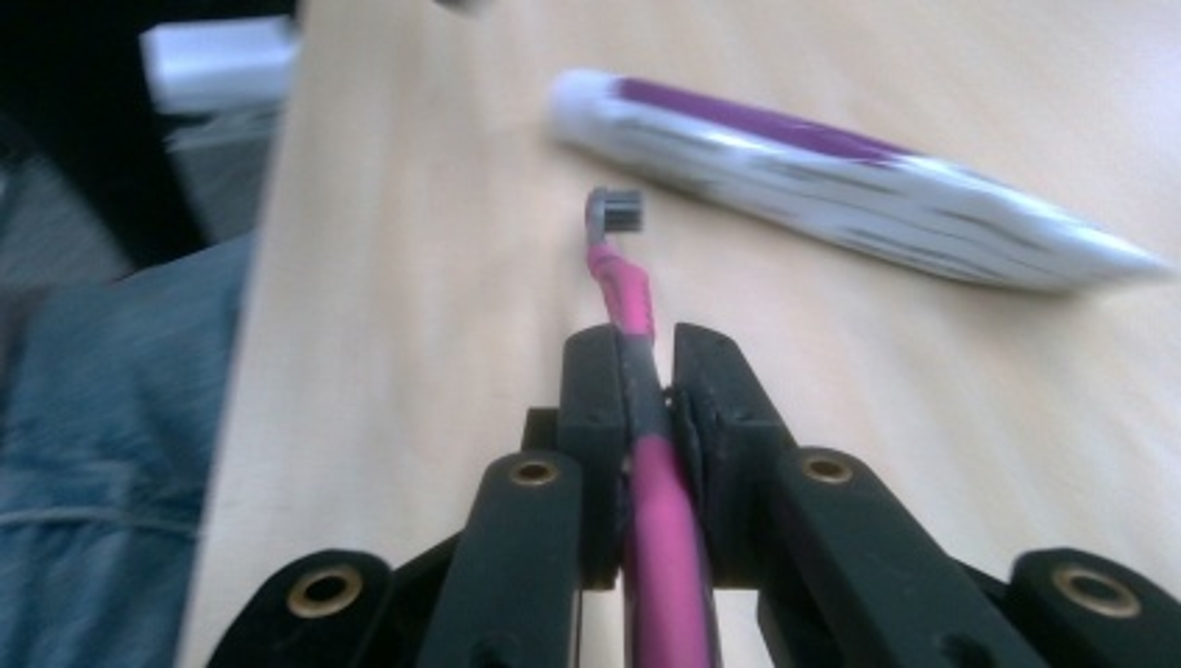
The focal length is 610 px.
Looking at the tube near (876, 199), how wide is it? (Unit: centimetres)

Around 3.4 cm.

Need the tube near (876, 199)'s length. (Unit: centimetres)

Around 19.3 cm.

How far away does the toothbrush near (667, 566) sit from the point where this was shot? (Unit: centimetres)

Around 6.6 cm.

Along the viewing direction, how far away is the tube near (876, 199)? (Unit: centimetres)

Around 19.4 cm.

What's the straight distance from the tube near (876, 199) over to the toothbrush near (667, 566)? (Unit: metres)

Around 0.168 m.

